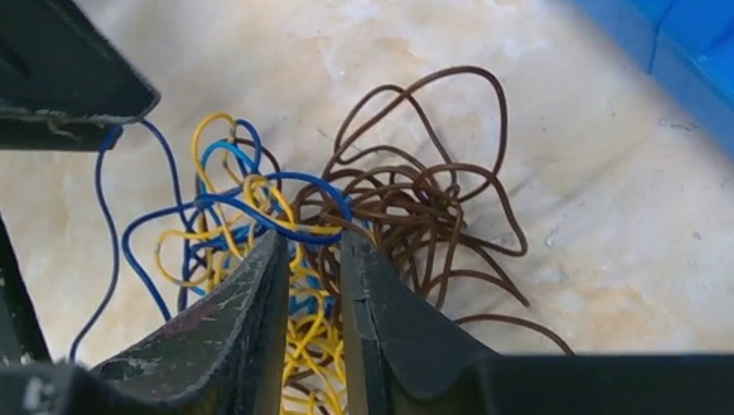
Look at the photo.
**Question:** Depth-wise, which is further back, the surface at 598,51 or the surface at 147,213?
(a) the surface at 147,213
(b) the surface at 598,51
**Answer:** (a)

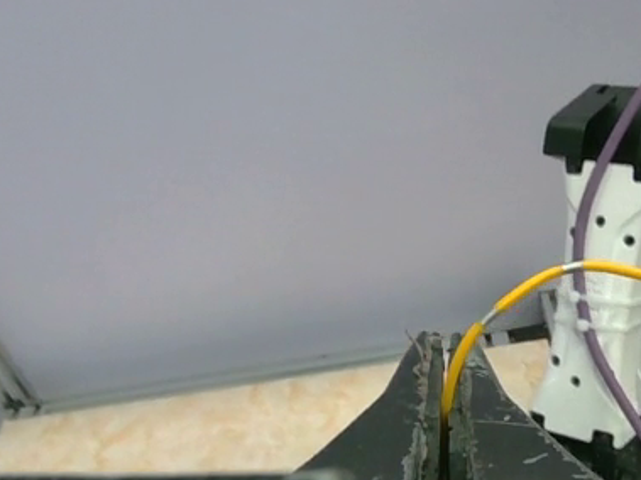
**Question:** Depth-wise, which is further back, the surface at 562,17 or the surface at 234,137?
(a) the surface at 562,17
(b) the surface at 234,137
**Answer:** (b)

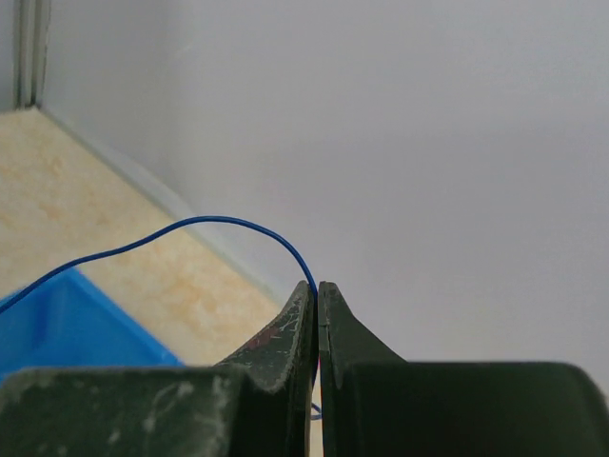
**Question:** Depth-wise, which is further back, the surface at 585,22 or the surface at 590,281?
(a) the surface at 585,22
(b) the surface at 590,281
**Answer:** (b)

